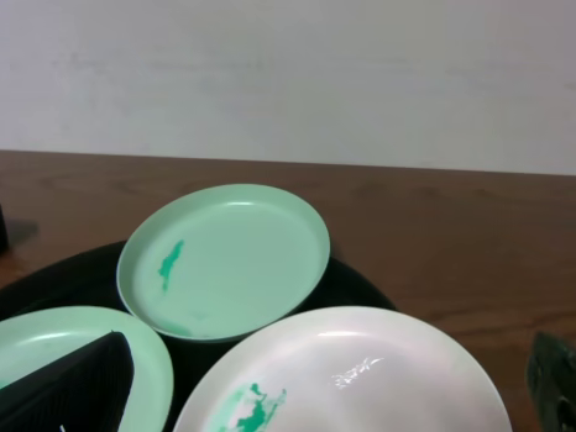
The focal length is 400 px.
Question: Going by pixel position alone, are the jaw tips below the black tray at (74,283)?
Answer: Yes.

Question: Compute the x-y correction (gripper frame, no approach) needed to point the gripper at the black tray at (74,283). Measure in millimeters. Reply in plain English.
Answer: It's 225 millimeters left and 129 millimeters down.

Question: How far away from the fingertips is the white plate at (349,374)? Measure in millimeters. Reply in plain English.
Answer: Distance is 188 millimeters.

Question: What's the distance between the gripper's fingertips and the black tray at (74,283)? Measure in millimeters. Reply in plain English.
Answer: I'd put it at 346 millimeters.

